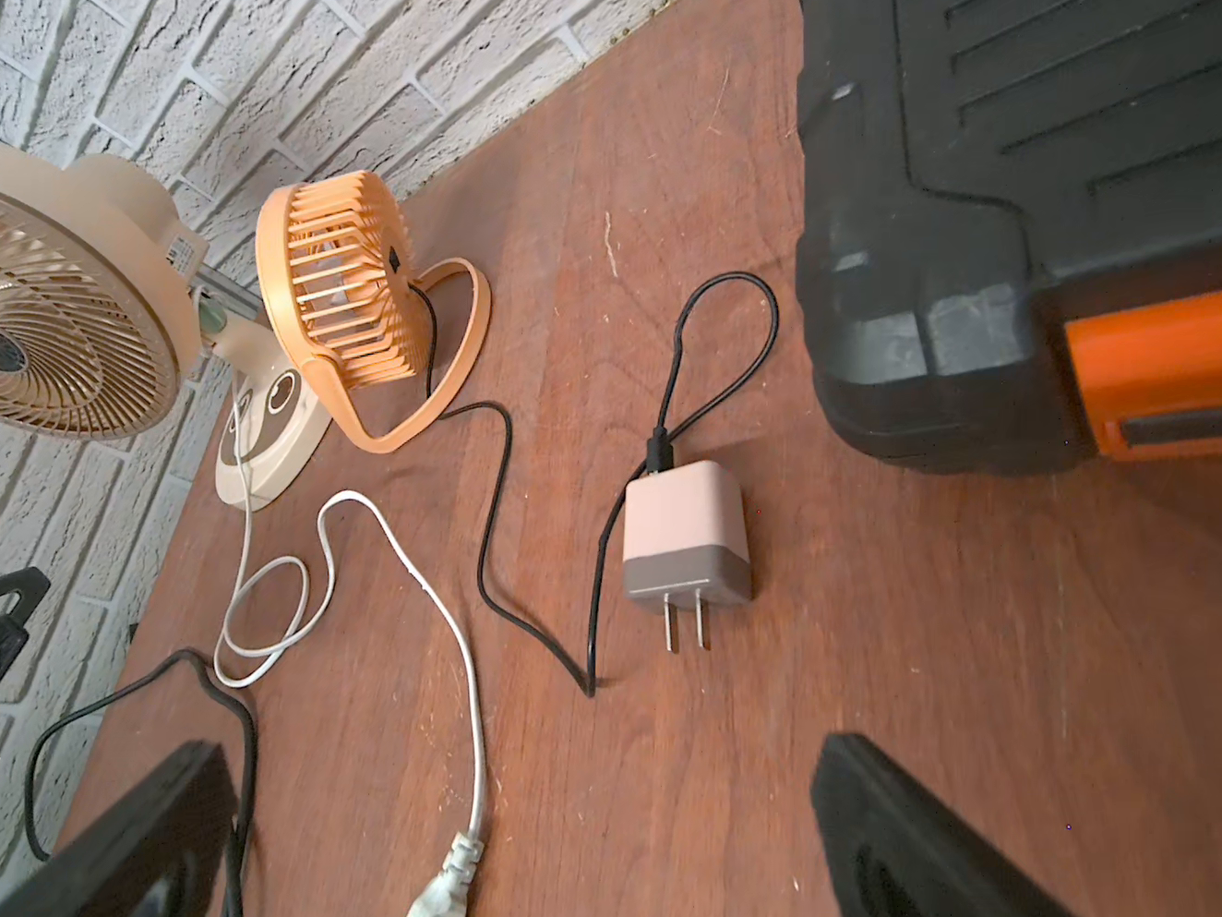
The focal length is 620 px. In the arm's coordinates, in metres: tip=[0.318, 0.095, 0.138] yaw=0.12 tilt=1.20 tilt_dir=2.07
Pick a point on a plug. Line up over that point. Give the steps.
Plug: pixel (687, 560)
Spot straight below the gripper: (853, 819)
Offset right in the image ≈ -0.026 m
Offset up in the image ≈ 0.071 m
Image right, in the arm's axes = (cos(yaw), sin(yaw)) = (cos(0.12), sin(0.12)) = (0.993, 0.120)
Image up, in the arm's axes = (-sin(yaw), cos(yaw)) = (-0.120, 0.993)
Move = offset right · image right + offset up · image up = -0.026 · (0.993, 0.120) + 0.071 · (-0.120, 0.993) = (-0.034, 0.067) m
Goal = tip + move = (0.318, 0.095) + (-0.034, 0.067) = (0.284, 0.162) m
Distance to move = √((-0.034)² + 0.067²) = 0.075 m
Already lined up (within 0.02 m)? 0.075 ≥ 0.02, so no
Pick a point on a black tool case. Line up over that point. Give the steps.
Black tool case: pixel (1118, 105)
Spot straight below the gripper: (853, 819)
Offset right in the image ≈ 0.110 m
Offset up in the image ≈ 0.111 m
Image right, in the arm's axes = (cos(yaw), sin(yaw)) = (cos(0.12), sin(0.12)) = (0.993, 0.120)
Image up, in the arm's axes = (-sin(yaw), cos(yaw)) = (-0.120, 0.993)
Move = offset right · image right + offset up · image up = 0.110 · (0.993, 0.120) + 0.111 · (-0.120, 0.993) = (0.096, 0.123) m
Goal = tip + move = (0.318, 0.095) + (0.096, 0.123) = (0.414, 0.218) m
Distance to move = √(0.096² + 0.123²) = 0.156 m
Already lined up (within 0.02 m)? 0.156 ≥ 0.02, so no
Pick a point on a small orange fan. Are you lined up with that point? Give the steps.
Small orange fan: pixel (329, 244)
Spot straight below the gripper: (853, 819)
Offset right in the image ≈ -0.177 m
Offset up in the image ≈ 0.264 m
Image right, in the arm's axes = (cos(yaw), sin(yaw)) = (cos(0.12), sin(0.12)) = (0.993, 0.120)
Image up, in the arm's axes = (-sin(yaw), cos(yaw)) = (-0.120, 0.993)
Move = offset right · image right + offset up · image up = -0.177 · (0.993, 0.120) + 0.264 · (-0.120, 0.993) = (-0.207, 0.241) m
Goal = tip + move = (0.318, 0.095) + (-0.207, 0.241) = (0.111, 0.336) m
Distance to move = √((-0.207)² + 0.241²) = 0.318 m
Lined up (within 0.02 m)? 0.318 ≥ 0.02, so no
